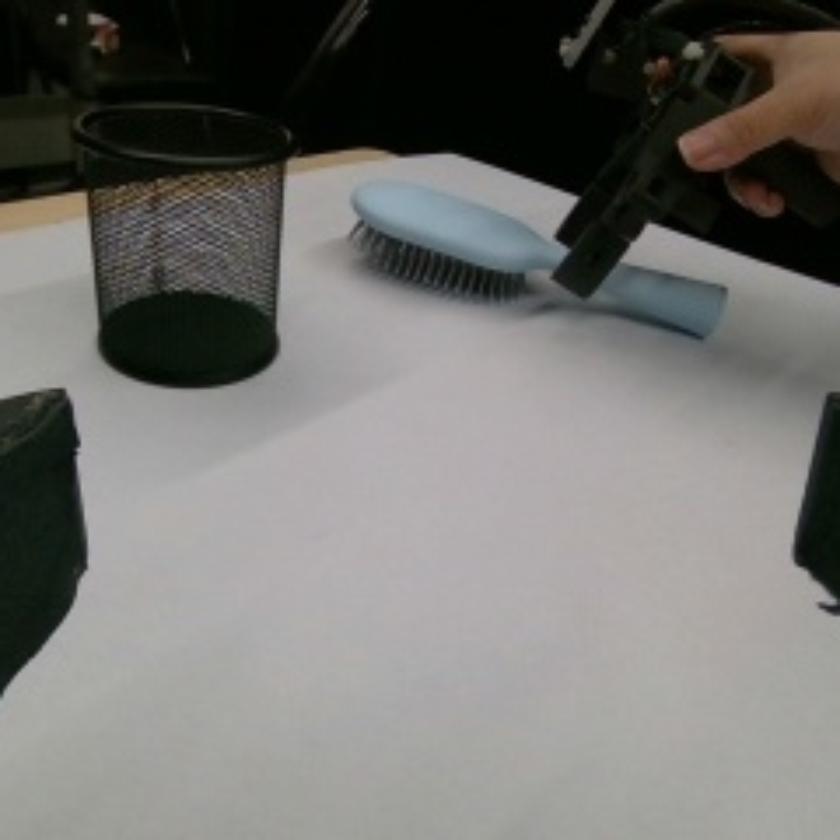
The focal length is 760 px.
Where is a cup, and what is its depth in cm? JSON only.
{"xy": [183, 166], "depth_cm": 27.5}
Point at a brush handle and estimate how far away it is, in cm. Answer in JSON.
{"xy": [666, 299], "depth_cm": 44.0}
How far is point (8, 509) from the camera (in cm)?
7.4
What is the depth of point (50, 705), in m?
0.20
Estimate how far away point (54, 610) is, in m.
0.08
